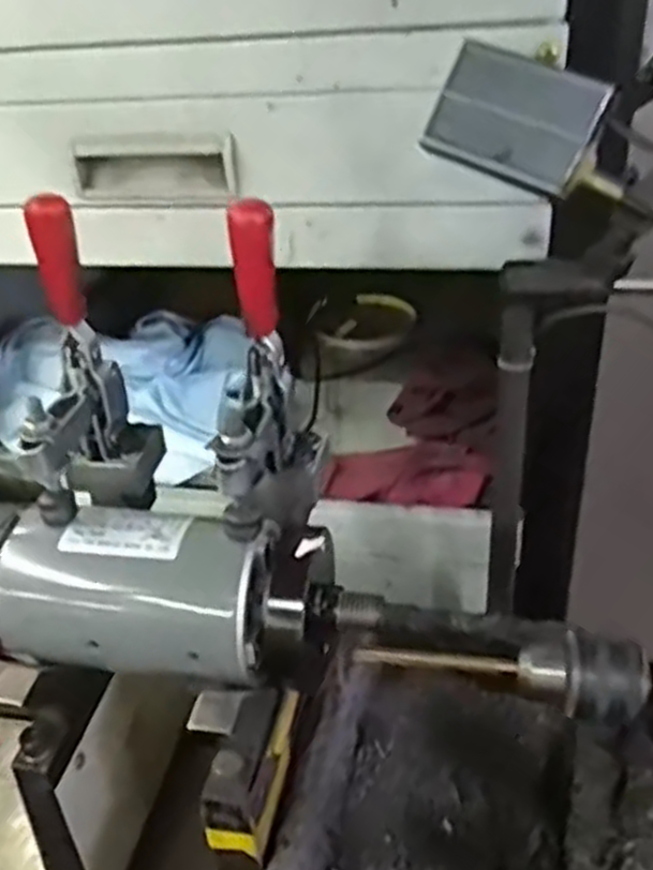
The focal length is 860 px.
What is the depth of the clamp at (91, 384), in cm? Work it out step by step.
Edge pixels: (24, 204), (148, 510)
Physical span ≈ 16.6 cm
Apparent span = √((148 - 24)² + (510 - 204)²) = 330 px
Depth = focal length · physical span / apparent span = 860 · 16.6 / 330 = 43.3 cm
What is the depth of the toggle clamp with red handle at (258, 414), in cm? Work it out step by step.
Edge pixels: (242, 198), (281, 534)
Physical span ≈ 15.8 cm
Apparent span = √((281 - 242)² + (534 - 198)²) = 338 px
Depth = focal length · physical span / apparent span = 860 · 15.8 / 338 = 40.2 cm
